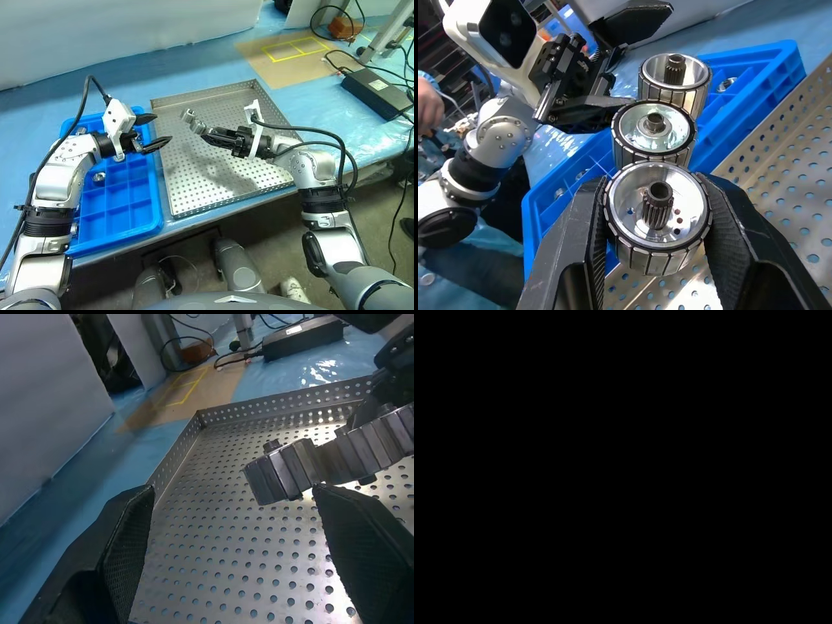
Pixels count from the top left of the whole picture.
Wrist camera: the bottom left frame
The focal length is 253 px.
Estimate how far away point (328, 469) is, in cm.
13.8
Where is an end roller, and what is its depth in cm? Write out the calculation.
Location: (284, 469)
Opposite edges: (248, 481), (319, 459)
Span in the image = √((319 - 248)² + (481 - 459)²) = 74 px
Real span ≈ 4.1 cm
Depth = focal length × real span / span in the image = 253 × 4.1 / 74 = 14.0 cm
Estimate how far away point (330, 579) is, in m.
0.212
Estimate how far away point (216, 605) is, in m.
0.230
